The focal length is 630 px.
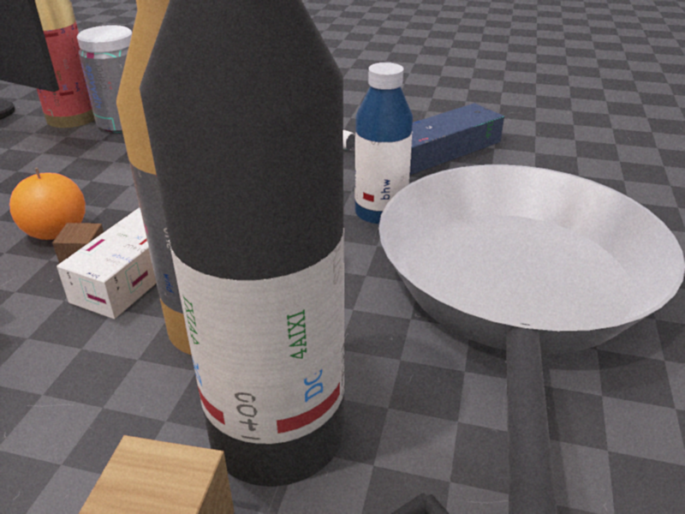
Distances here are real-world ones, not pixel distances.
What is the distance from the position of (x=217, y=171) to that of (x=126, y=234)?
1.001 feet

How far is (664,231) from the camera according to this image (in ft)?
1.698

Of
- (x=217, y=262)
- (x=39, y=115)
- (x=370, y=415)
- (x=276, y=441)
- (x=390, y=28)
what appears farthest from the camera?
(x=390, y=28)

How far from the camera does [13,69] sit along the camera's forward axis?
672 millimetres

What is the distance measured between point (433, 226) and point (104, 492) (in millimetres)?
380

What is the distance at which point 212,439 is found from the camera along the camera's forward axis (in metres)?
0.376

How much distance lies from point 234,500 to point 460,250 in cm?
30.1

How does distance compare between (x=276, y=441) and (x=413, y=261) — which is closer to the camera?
(x=276, y=441)

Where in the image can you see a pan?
(531, 277)

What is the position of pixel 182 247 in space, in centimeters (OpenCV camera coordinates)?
(-7.3, -0.5, 28.8)

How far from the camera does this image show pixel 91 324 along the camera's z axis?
493 mm

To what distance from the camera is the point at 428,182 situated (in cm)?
59.3

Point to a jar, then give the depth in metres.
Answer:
(104, 70), 0.734 metres

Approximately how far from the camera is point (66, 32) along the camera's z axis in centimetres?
74.4

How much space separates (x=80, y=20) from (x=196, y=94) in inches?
44.72

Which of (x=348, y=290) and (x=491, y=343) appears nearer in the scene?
(x=491, y=343)

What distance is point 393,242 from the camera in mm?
533

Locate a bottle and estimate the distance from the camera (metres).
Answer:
(382, 142), 0.560 metres

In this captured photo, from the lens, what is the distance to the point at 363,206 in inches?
23.90

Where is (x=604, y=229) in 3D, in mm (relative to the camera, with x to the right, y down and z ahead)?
(239, -25, 570)
